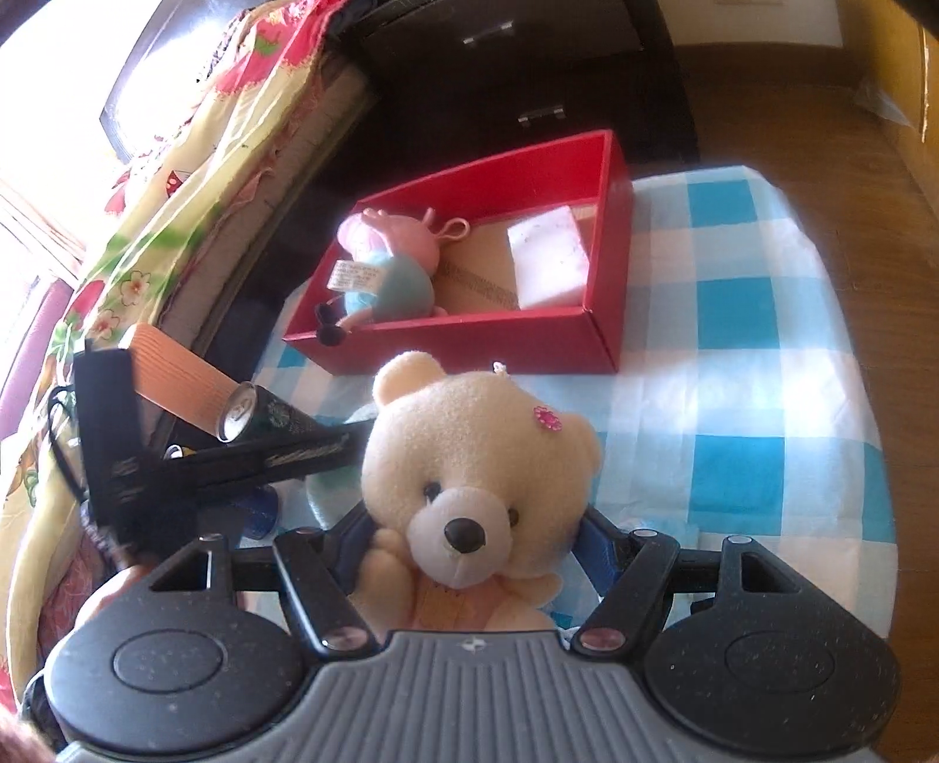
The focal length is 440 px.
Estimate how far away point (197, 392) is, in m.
0.336
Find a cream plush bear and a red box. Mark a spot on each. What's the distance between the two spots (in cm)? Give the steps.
Cream plush bear: pixel (477, 478), depth: about 11.1 cm
Red box: pixel (581, 168), depth: about 32.0 cm
Difference across the image: about 23.7 cm
Depth difference = 32.0 - 11.1 = 20.9 cm
Distance = sqrt(difference across the image^2 + depth difference^2) = sqrt(23.7^2 + 20.9^2) = 31.6 cm
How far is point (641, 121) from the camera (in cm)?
60.5
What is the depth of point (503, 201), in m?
0.380
